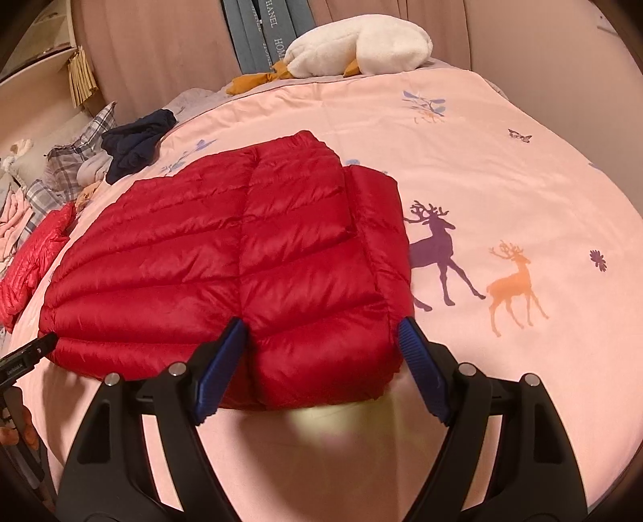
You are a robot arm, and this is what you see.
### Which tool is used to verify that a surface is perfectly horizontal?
A spirit level

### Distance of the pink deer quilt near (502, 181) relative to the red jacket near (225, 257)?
28.9 cm

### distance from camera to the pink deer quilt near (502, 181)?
21.9 cm

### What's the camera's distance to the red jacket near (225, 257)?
13.2 cm

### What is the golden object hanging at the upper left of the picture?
A tassel

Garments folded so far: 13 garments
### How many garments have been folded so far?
Thus far, 13 garments have been folded.

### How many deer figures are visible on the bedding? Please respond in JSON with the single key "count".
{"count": 2}

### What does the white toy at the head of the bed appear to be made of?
Soft plush fabric

